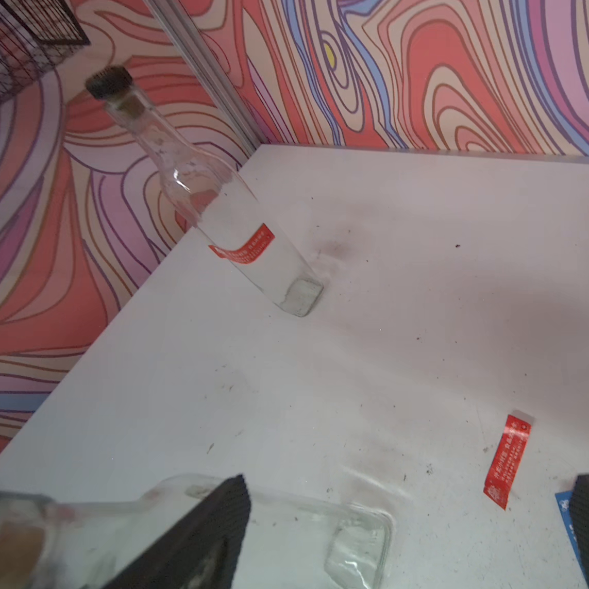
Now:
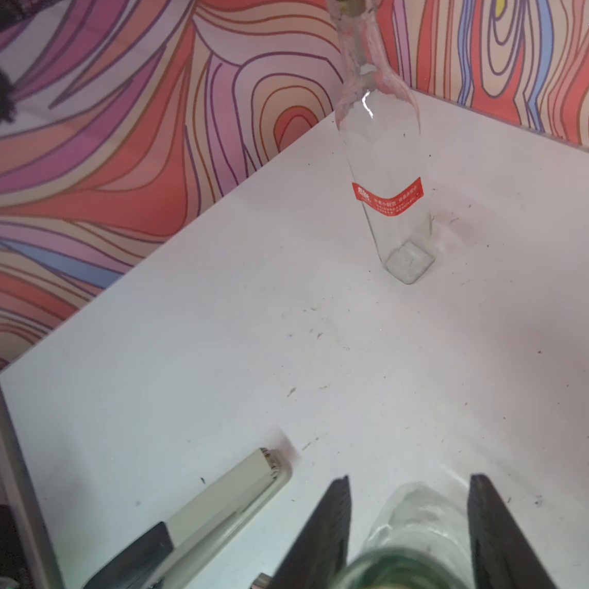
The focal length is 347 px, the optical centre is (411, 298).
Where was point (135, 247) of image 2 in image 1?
[60, 363]
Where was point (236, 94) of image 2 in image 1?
[126, 198]
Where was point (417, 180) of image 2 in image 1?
[261, 226]
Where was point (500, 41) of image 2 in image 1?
[344, 86]
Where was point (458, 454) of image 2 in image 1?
[359, 453]
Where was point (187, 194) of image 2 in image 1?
[102, 299]
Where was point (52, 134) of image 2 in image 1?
out of view
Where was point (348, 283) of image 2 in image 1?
[251, 333]
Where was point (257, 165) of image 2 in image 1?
[166, 251]
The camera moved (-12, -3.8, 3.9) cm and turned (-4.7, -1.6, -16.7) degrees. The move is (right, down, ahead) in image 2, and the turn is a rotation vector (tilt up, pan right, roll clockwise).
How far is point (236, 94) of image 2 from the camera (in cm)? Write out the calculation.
Same point in image 1: (126, 198)
Lens distortion: small, but non-square pixels can throw off triangulation
Depth ≈ 54.2 cm
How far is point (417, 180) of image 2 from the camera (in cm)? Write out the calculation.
Same point in image 1: (261, 226)
Lens distortion: small, but non-square pixels can throw off triangulation
Depth ≈ 32.0 cm
